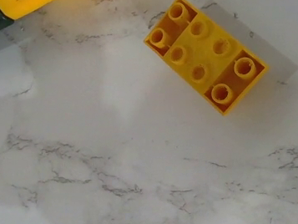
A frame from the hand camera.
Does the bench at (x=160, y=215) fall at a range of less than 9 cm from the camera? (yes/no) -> No.
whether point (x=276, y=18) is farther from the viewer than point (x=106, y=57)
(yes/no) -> No.
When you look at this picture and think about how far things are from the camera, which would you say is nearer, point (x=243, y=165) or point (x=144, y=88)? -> Out of point (x=243, y=165) and point (x=144, y=88), closest to the camera is point (x=243, y=165).
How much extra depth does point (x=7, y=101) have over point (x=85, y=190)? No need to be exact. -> Point (x=7, y=101) is more remote from the camera than point (x=85, y=190) by 4 cm.
